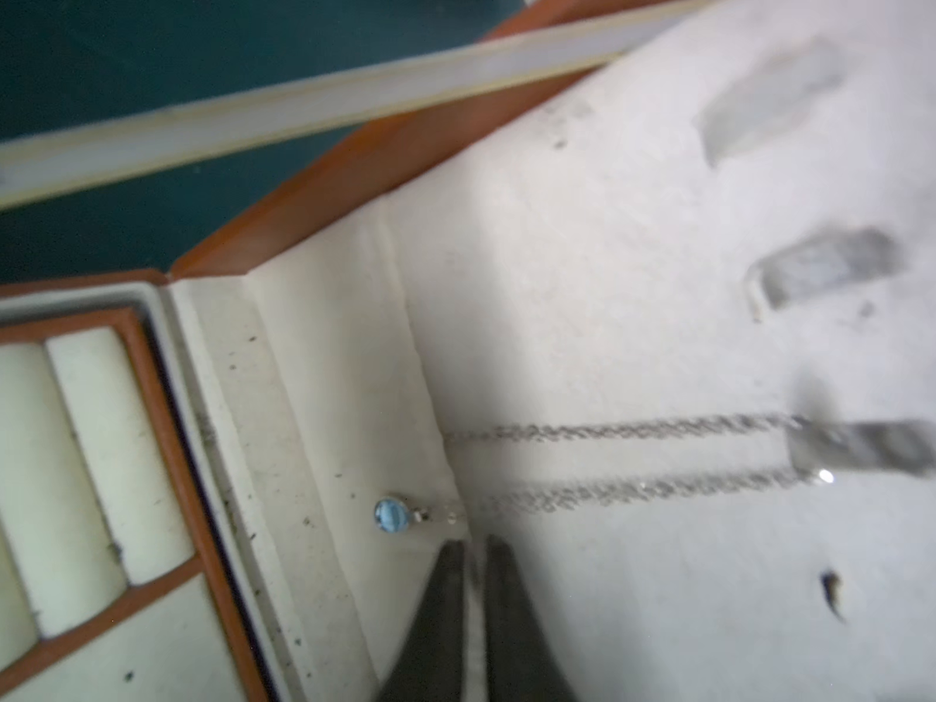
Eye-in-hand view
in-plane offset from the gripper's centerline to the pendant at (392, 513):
2.1 cm left / 0.3 cm up
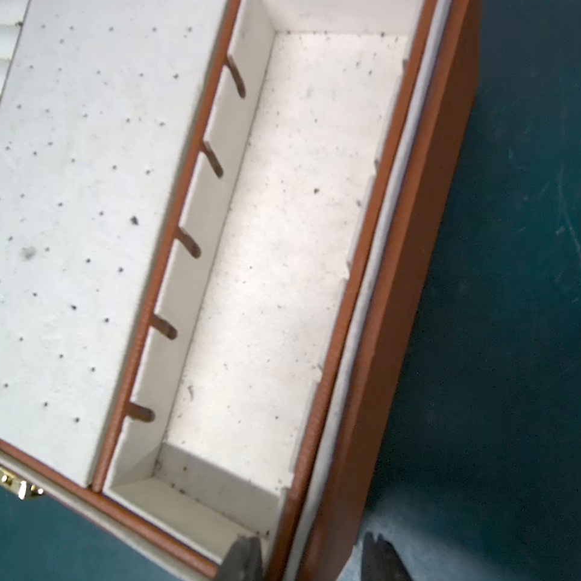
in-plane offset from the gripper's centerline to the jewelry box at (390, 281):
2.0 cm right / 5.5 cm up
